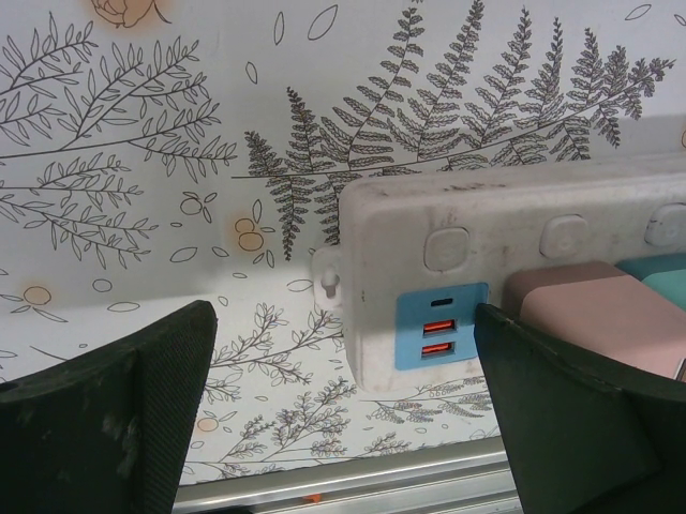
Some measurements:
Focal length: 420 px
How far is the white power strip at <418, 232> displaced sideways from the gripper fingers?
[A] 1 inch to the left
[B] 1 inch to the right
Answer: [B]
